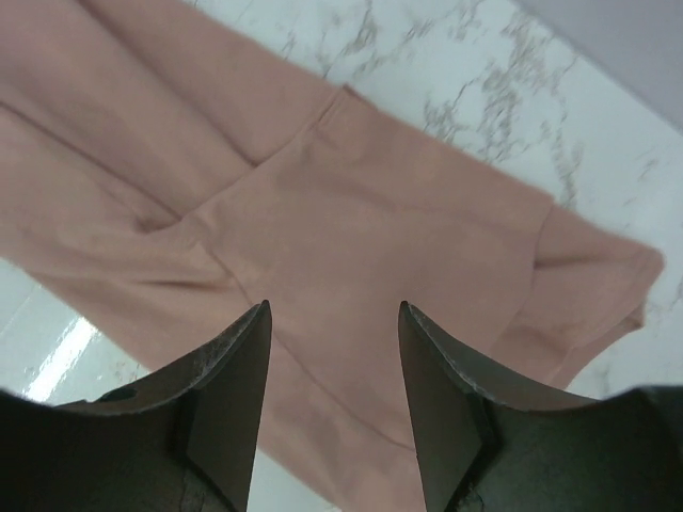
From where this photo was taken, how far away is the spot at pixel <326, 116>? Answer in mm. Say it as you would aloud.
Two hundred seventy millimetres.
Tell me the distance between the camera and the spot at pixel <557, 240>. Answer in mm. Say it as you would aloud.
Two hundred eighty-one millimetres.
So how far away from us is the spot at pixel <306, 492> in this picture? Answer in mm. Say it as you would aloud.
Two hundred sixty-two millimetres.
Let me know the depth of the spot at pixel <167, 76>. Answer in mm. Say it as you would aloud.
Two hundred sixty-two millimetres.
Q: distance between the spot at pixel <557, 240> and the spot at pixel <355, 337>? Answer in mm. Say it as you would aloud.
One hundred fifty-two millimetres.
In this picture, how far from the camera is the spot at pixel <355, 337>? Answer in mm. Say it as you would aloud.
Two hundred sixty-eight millimetres.
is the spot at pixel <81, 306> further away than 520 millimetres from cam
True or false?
False.
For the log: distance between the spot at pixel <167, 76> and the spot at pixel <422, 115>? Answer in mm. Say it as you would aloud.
One hundred sixty-six millimetres.
